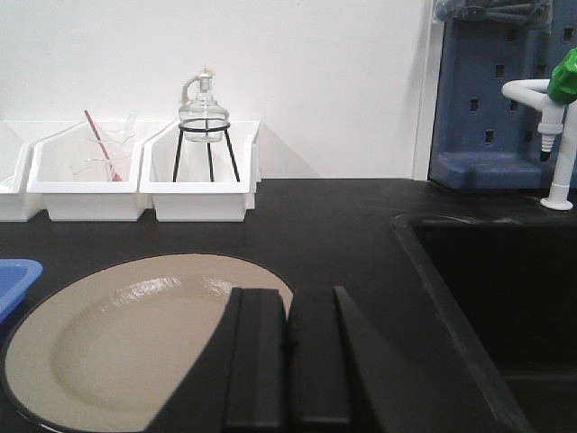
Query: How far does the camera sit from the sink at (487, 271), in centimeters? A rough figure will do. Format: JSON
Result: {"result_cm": 66}
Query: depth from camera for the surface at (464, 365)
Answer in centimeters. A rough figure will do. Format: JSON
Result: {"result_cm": 37}
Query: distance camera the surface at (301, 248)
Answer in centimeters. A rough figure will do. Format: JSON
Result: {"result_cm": 58}
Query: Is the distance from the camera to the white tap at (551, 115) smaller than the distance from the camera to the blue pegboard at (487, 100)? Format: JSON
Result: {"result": true}
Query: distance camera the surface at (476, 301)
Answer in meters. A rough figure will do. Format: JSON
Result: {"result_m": 0.68}
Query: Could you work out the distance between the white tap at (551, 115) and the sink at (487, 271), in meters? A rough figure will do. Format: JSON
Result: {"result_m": 0.26}
